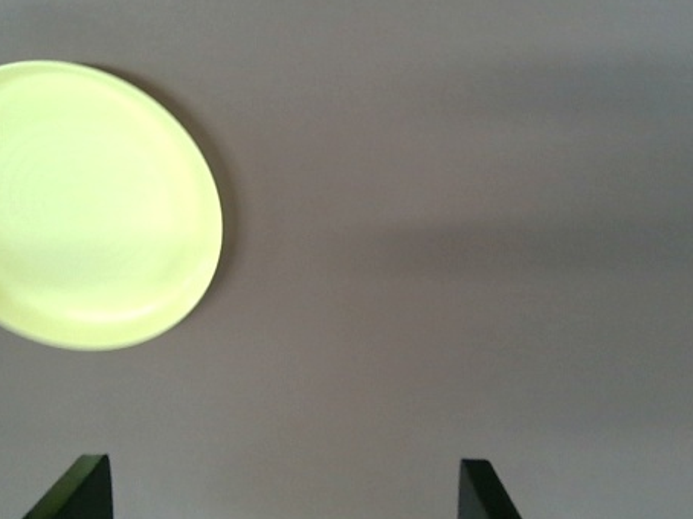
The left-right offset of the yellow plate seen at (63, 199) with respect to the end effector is 6 inches to the left.
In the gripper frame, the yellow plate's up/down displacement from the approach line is 3 inches up.
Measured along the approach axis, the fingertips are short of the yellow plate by 9 inches.
